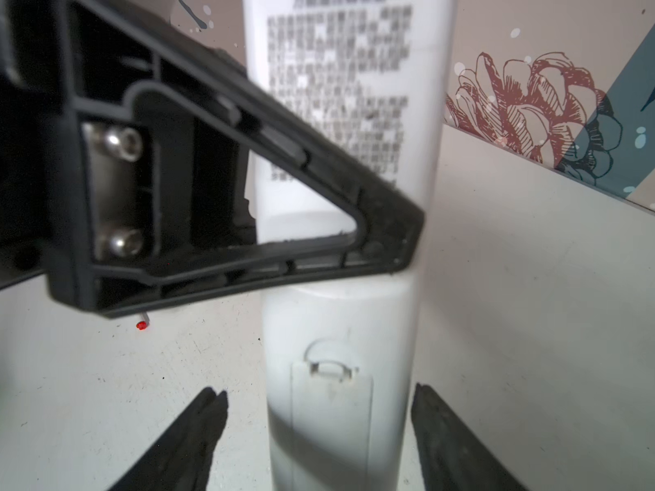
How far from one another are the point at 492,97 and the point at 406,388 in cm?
49.8

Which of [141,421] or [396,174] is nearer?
[396,174]

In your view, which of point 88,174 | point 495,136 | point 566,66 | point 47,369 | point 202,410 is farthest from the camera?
point 495,136

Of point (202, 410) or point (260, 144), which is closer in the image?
point (260, 144)

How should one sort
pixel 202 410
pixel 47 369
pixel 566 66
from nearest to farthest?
1. pixel 202 410
2. pixel 47 369
3. pixel 566 66

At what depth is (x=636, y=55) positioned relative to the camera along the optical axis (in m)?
0.32

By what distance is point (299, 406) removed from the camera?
0.280 feet

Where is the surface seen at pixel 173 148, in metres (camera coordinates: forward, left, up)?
(0.064, 0.037, 0.022)

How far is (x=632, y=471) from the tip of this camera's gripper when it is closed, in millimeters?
292

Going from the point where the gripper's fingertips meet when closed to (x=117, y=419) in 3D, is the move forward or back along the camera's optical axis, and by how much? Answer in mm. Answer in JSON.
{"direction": "forward", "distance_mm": 171}

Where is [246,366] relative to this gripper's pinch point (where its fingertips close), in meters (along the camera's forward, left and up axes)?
(0.189, 0.080, -0.068)

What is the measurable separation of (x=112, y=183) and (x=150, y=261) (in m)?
0.02

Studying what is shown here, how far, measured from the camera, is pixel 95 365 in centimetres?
29.6

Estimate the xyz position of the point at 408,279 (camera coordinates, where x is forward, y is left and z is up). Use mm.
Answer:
(74, -21, -8)

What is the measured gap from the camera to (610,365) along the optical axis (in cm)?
26.2

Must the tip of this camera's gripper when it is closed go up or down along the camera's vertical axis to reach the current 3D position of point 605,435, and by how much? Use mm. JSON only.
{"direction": "down", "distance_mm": 96}

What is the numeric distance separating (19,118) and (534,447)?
34.3 cm

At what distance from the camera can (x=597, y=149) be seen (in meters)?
0.38

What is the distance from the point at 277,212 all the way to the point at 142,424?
1.006 feet

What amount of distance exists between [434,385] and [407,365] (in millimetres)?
214

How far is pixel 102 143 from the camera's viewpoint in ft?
0.18

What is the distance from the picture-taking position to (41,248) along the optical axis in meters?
0.07

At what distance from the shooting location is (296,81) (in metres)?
0.06

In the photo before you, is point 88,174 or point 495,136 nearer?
point 88,174

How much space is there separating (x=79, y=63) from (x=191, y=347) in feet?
1.00

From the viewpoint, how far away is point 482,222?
360mm

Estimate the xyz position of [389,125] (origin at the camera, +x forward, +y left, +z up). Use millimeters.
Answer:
(61, -14, 25)
